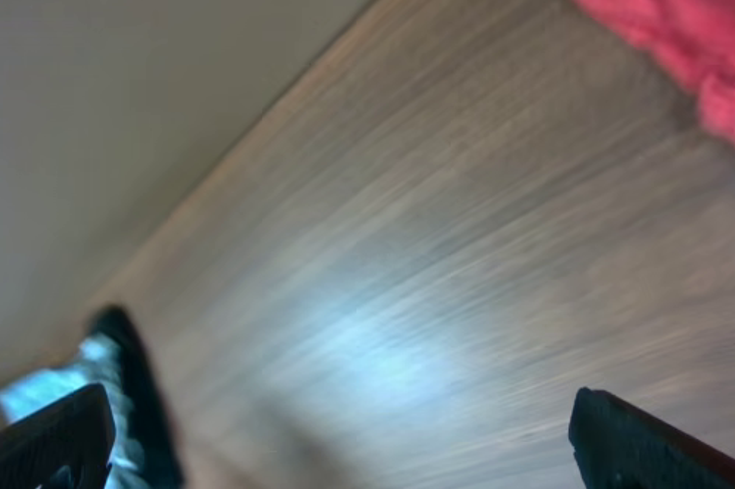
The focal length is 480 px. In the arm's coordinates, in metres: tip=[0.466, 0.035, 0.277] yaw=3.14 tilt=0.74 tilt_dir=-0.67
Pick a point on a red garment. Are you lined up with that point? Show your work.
Red garment: pixel (695, 15)
Spot straight below the gripper: (595, 286)
Error right in the picture: about 0.058 m
Error up in the picture: about 0.165 m
Picture right, in the arm's axes = (cos(yaw), sin(yaw)) = (cos(3.14), sin(3.14)) = (-1.000, 0.002)
Picture up, in the arm's axes = (-sin(yaw), cos(yaw)) = (-0.002, -1.000)
Move = error right * picture right + error up * picture up = 0.058 * (-1.000, 0.002) + 0.165 * (-0.002, -1.000) = (-0.058, -0.165) m
Goal = tip + move = (0.466, 0.035) + (-0.058, -0.165) = (0.408, -0.130) m
Distance to move = sqrt((-0.058)^2 + (-0.165)^2) = 0.175 m
Lined up (within 0.02 m)? 0.175 >= 0.02, so no
